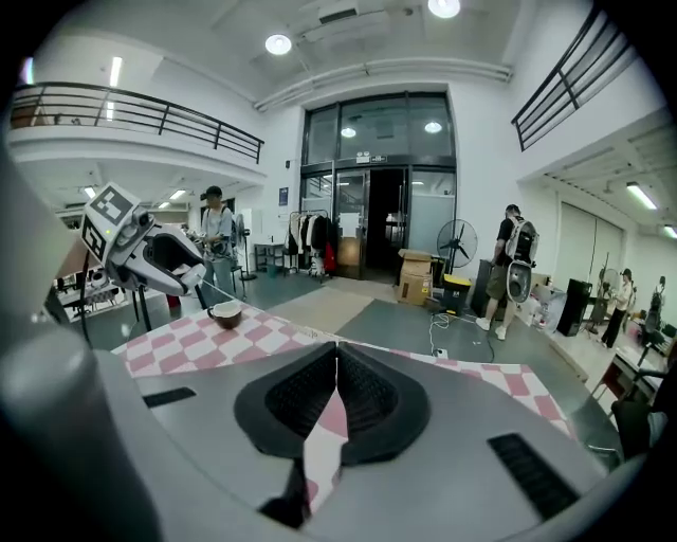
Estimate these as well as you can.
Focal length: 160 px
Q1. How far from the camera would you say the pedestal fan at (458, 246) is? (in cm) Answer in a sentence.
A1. The distance from the camera to the pedestal fan at (458, 246) comes out to 225 cm.

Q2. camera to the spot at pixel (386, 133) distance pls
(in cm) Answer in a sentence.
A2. The depth of the spot at pixel (386, 133) is 294 cm.

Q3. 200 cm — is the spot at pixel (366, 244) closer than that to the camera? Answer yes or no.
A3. no

